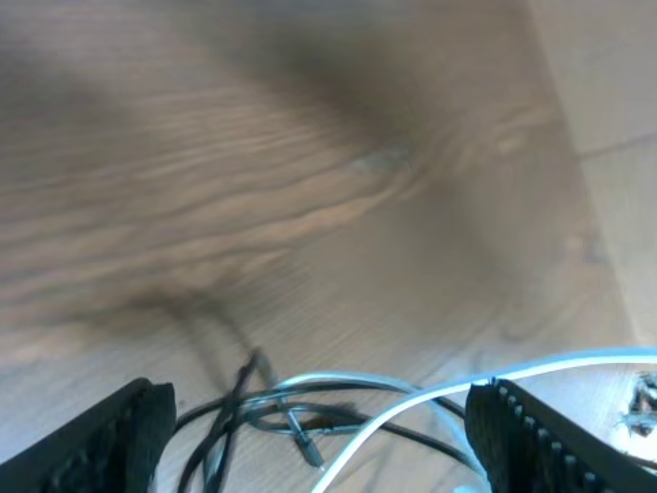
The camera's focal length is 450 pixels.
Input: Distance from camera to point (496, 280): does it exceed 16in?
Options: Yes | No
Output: Yes
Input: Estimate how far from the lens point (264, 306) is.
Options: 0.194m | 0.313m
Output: 0.313m
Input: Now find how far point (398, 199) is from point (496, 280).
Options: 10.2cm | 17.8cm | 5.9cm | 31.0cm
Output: 17.8cm
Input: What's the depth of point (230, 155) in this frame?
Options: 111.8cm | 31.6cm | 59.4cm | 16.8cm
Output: 31.6cm
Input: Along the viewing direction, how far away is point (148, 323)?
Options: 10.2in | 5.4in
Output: 10.2in
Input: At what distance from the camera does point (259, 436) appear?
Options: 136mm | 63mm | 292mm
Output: 292mm
